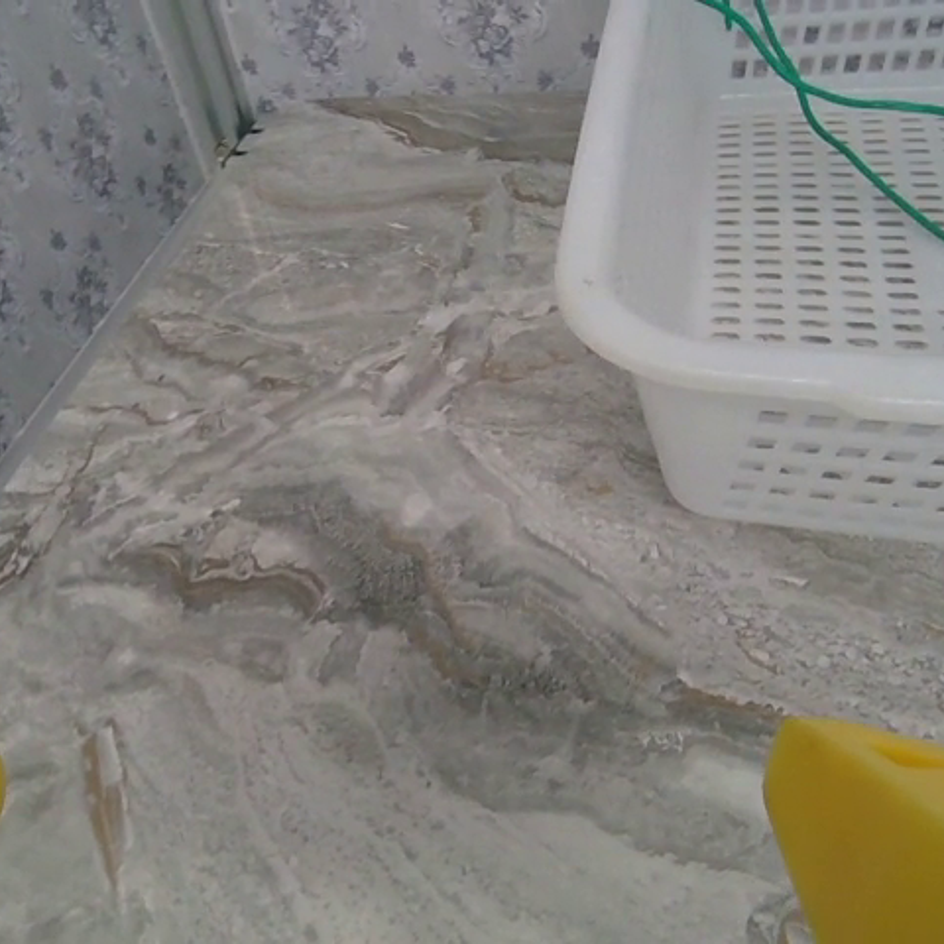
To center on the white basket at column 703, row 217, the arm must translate right.
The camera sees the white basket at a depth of 0.345 m.
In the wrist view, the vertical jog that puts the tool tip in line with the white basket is 0.027 m up.
